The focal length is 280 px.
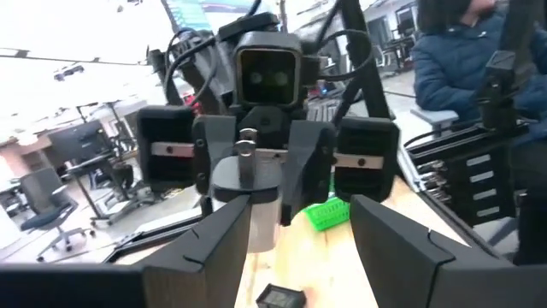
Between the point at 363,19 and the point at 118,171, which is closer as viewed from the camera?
the point at 363,19

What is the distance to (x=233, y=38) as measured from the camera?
0.854 ft

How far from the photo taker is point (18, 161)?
406.8 centimetres

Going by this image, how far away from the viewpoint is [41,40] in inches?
126.97

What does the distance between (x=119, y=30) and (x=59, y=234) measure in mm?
2892

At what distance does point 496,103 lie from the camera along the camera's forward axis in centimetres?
56.0

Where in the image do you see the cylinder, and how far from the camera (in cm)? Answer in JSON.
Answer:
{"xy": [254, 196], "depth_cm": 10.8}

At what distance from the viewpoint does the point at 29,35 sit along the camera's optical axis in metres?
3.126

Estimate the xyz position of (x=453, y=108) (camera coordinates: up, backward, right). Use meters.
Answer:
(0.183, -1.037, 0.669)

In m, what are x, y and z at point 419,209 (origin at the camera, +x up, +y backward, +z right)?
(-0.088, -0.460, 0.239)

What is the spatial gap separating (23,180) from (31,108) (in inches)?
48.51

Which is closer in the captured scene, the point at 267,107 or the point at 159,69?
the point at 267,107

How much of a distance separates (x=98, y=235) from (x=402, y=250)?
4.409 m

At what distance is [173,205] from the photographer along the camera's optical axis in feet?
12.382

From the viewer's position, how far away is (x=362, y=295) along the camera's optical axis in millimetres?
338

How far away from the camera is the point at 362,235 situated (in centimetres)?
9.3

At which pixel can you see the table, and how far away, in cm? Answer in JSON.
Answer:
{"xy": [342, 265], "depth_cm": 40.1}

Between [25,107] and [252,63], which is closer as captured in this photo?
[252,63]

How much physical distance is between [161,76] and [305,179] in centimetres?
103.0
